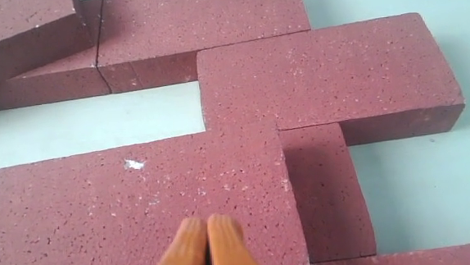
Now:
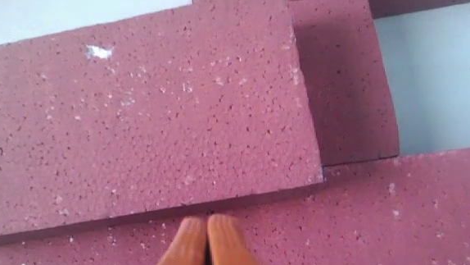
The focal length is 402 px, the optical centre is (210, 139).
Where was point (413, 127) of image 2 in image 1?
[391, 234]
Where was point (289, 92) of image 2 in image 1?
[281, 196]
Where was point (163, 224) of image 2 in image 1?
out of view
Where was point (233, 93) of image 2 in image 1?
[237, 197]
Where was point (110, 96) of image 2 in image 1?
[140, 197]
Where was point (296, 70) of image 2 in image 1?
[285, 180]
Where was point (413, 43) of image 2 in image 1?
[384, 165]
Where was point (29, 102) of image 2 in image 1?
[75, 201]
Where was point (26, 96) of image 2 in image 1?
[74, 197]
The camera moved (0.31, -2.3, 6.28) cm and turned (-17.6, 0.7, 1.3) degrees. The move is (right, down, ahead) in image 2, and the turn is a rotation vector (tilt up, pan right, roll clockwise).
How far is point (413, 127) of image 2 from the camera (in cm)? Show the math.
In image 1: (391, 234)
Lens distortion: small
Corrected for the turn = (391, 234) rotated by (17.6, -0.7, -1.3) degrees = (382, 105)
Parallax in x = 382 - 413 = -31 px
Pixels from centre = 382 - 210 = 172 px
Depth = (focal length * move right - pixels from centre * move ahead) / parallax = (402 * 0.31 - 172 * 6.28) / (-31) = (124.62 - 1080.16) / (-31) = -955.54 / (-31) = 30.8 cm
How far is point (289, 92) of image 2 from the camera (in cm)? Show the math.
In image 1: (281, 196)
Lens distortion: small
Corrected for the turn = (281, 196) rotated by (17.6, -0.7, -1.3) degrees = (276, 70)
Parallax in y = 70 - 92 = -22 px
Pixels from centre = 70 - 139 = -69 px
Depth = (focal length * move down - pixels from centre * move ahead) / parallax = (402 * (-2.3) - (-69) * 6.28) / (-22) = (-924.6 - (-433.32)) / (-22) = -491.28 / (-22) = 22.3 cm
